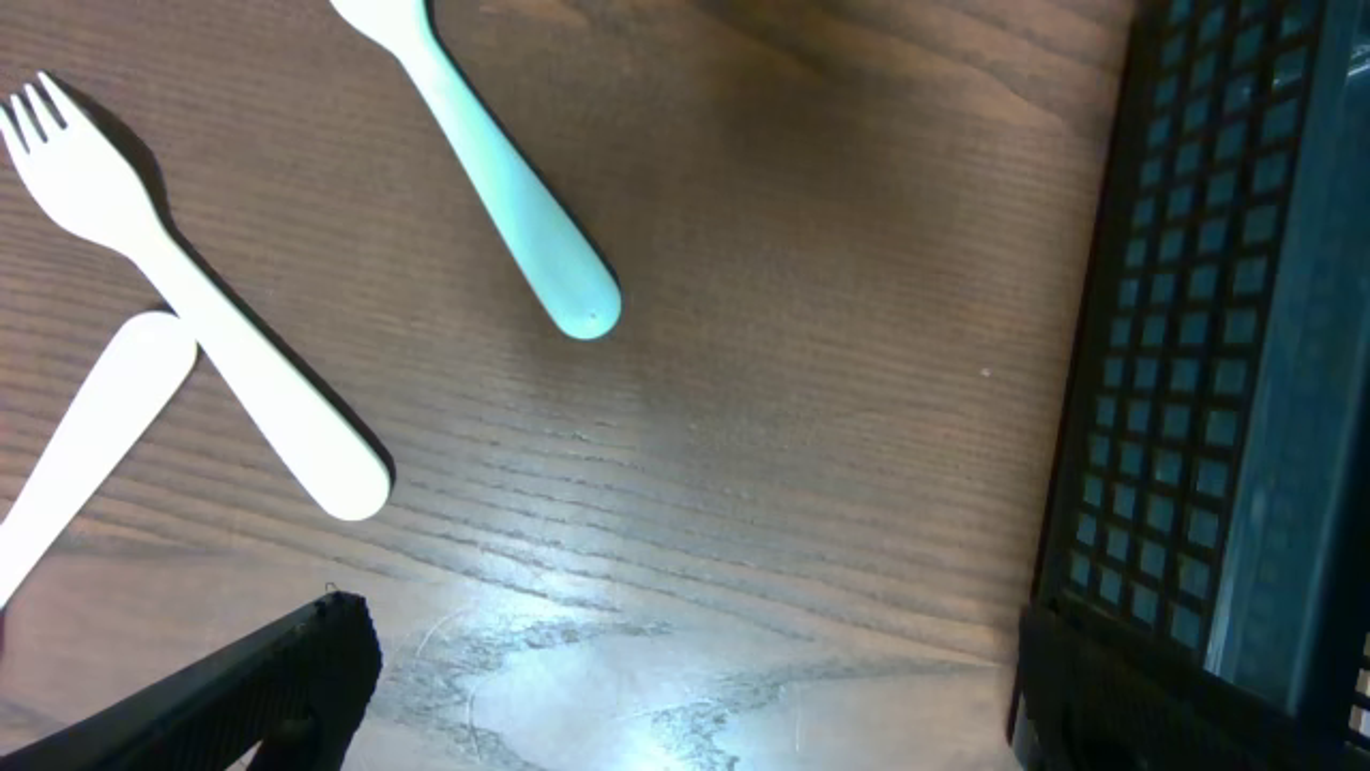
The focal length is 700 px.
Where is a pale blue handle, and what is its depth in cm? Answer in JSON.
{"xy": [564, 268], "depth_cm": 21.4}
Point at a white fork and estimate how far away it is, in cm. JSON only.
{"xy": [78, 174], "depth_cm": 19.9}
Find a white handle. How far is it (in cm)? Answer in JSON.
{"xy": [144, 363], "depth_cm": 20.7}
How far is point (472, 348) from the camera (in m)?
0.218
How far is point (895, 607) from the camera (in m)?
0.234
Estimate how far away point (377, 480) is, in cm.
21.5
